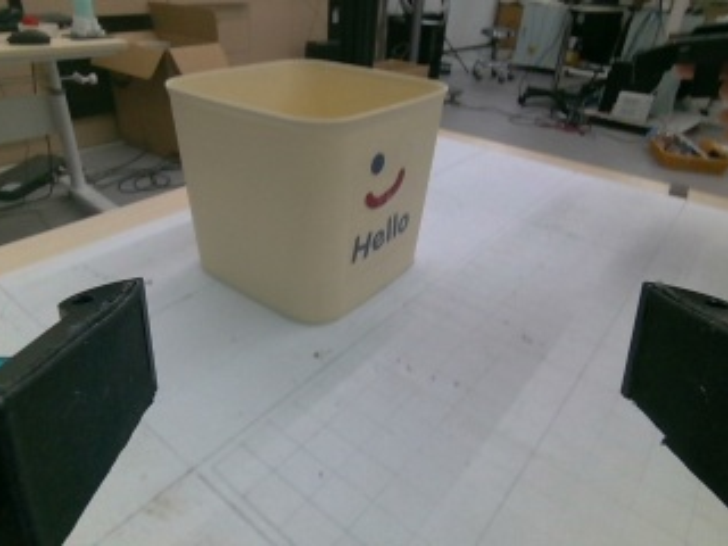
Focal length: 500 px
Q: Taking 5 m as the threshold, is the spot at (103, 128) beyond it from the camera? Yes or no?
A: No
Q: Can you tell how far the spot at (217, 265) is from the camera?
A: 38 cm
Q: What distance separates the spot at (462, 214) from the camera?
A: 52 cm
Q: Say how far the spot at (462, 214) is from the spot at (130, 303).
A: 46 cm
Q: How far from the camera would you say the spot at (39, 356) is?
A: 6 cm
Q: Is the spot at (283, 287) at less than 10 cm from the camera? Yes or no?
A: No
